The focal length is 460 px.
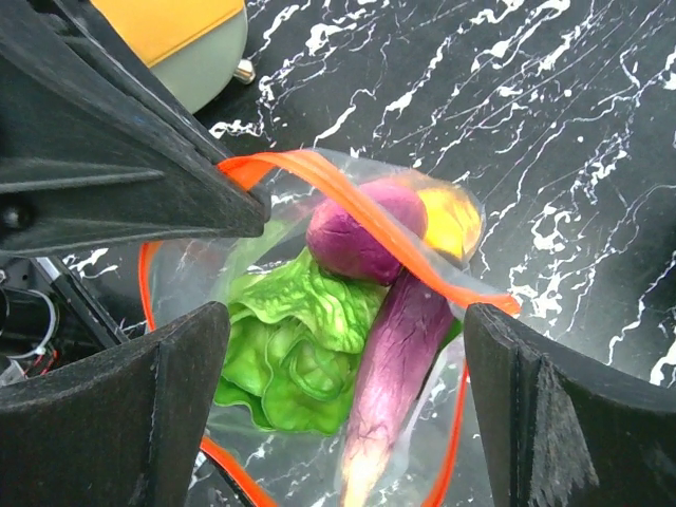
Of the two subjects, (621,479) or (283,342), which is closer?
(621,479)

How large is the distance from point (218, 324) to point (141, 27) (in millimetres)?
326

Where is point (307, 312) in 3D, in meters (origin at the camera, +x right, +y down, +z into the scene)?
(-0.015, 0.030, 0.237)

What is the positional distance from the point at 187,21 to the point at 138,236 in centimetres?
30.2

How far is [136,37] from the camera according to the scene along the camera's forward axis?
0.38 meters

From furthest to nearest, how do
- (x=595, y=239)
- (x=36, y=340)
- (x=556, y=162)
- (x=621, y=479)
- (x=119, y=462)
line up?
1. (x=36, y=340)
2. (x=556, y=162)
3. (x=595, y=239)
4. (x=119, y=462)
5. (x=621, y=479)

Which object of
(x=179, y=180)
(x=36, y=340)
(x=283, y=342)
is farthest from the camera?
(x=36, y=340)

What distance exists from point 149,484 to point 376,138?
38.8 centimetres

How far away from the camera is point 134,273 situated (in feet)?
1.52

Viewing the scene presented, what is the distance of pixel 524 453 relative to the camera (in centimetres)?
9.3

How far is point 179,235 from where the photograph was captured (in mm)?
155

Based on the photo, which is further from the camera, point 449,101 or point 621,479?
point 449,101

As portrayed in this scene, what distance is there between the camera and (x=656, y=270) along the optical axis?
0.35 meters

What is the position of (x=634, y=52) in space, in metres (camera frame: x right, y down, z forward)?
(0.275, -0.187, 0.404)

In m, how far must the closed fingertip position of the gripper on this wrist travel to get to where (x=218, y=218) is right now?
0.05

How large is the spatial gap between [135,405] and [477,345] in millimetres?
87

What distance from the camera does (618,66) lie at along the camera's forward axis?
1.326ft

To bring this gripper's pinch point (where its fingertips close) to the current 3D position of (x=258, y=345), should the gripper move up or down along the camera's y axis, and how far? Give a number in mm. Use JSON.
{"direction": "down", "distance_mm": 31}

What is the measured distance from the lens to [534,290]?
0.37 meters

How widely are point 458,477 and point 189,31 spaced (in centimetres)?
42.3

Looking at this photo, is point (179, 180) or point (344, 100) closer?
point (179, 180)

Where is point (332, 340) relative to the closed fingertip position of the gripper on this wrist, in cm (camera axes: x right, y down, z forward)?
(-0.5, 2.7, 8.9)

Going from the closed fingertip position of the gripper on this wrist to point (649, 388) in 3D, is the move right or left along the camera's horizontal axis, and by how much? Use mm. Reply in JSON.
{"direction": "right", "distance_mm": 49}

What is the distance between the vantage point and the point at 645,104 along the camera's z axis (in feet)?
1.27

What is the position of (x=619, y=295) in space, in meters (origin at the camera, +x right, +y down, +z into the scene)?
(0.227, 0.034, 0.351)

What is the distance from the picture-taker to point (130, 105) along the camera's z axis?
13.1cm

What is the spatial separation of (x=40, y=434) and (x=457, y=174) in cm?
39.1
